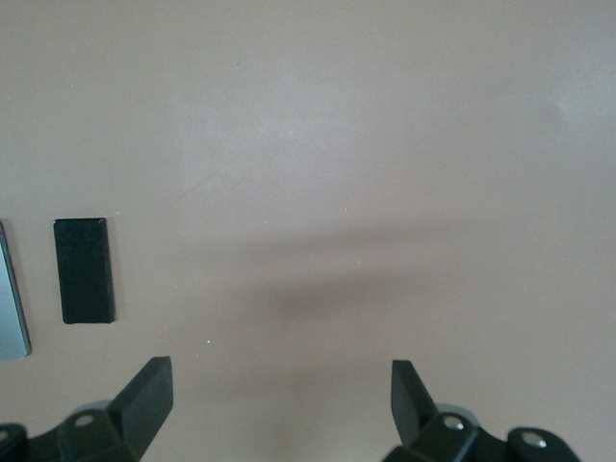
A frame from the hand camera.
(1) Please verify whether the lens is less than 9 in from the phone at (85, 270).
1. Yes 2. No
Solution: 2.
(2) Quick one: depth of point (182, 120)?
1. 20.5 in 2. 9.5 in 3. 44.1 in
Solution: 1.
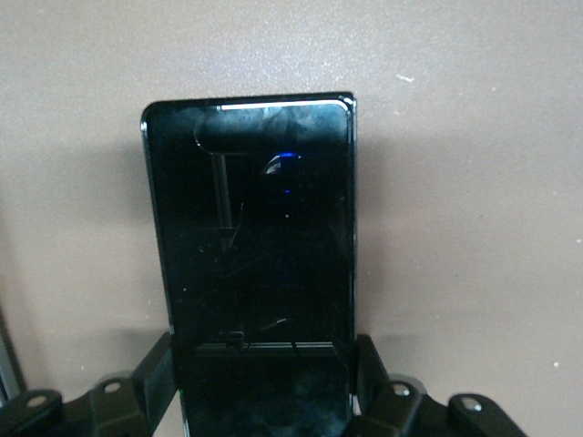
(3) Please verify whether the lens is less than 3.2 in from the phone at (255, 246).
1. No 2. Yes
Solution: 1.
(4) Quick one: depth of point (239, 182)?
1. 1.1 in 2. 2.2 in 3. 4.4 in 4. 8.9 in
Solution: 3.
